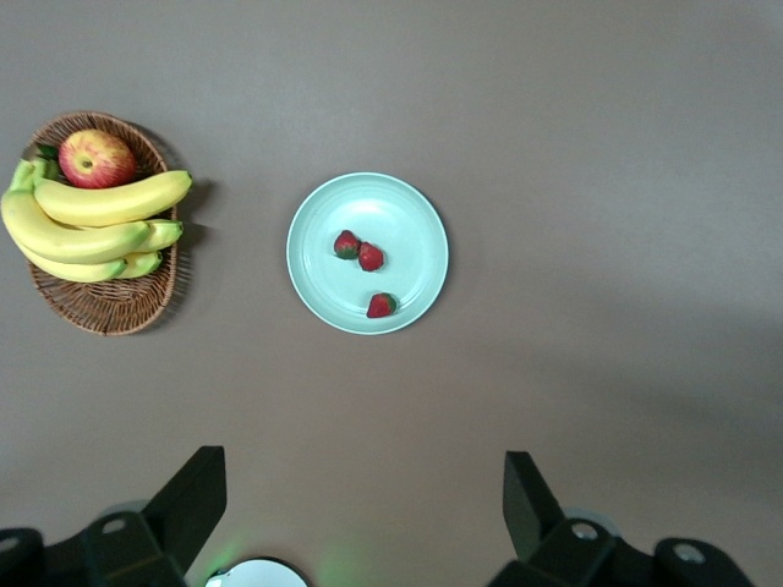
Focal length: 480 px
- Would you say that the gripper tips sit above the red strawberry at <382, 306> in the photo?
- No.
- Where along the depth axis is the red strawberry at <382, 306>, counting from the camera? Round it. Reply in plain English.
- The red strawberry at <382, 306> sits about 59 cm away.
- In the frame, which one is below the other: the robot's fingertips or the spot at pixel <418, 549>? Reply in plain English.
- The spot at pixel <418, 549> appears below the robot's fingertips in the frame.
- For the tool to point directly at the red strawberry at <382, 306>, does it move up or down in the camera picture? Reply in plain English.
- Looks like up.
